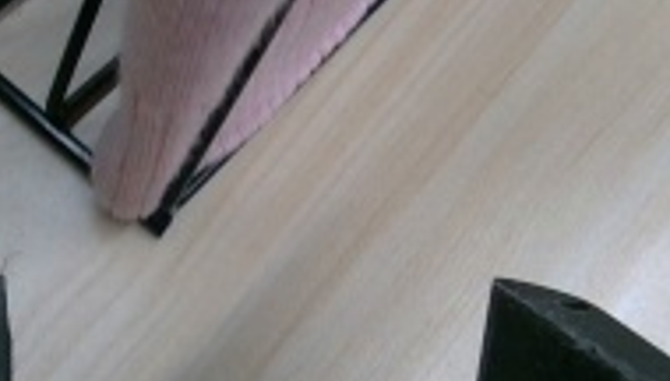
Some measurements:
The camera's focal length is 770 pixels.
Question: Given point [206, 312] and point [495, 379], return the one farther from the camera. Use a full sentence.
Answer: Of point [206, 312] and point [495, 379], the more remote from the camera is point [206, 312].

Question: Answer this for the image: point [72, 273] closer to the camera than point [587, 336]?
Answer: No.

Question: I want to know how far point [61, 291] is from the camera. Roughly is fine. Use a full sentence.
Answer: Point [61, 291] has a depth from the camera of 15 centimeters.

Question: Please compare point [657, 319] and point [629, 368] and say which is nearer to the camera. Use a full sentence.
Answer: Of point [657, 319] and point [629, 368], the camera is closer to point [629, 368].

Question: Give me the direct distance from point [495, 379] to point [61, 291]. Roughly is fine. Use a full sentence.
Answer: distance from point [495, 379] to point [61, 291] is roughly 9 centimeters

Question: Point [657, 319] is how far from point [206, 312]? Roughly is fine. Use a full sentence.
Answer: A straight line from point [206, 312] to point [657, 319] would be 10 centimeters long.

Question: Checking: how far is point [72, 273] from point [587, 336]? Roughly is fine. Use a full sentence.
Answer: Point [72, 273] and point [587, 336] sit about 10 centimeters from each other.

